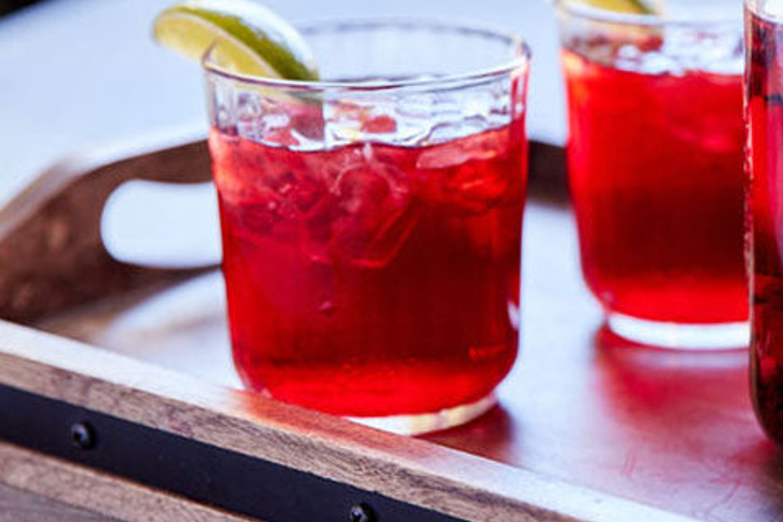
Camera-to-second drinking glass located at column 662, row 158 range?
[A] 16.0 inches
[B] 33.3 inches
[B] 33.3 inches
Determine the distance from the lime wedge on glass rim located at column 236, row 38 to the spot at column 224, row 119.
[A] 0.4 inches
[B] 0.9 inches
[B] 0.9 inches
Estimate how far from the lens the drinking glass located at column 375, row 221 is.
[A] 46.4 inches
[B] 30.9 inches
[B] 30.9 inches
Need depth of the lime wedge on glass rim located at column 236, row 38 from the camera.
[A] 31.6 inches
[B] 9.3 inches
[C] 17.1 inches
[A] 31.6 inches
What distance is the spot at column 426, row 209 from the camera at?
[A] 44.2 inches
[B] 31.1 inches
[B] 31.1 inches
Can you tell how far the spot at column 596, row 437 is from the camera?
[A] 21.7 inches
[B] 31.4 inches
[B] 31.4 inches
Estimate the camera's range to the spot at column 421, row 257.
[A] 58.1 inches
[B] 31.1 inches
[B] 31.1 inches
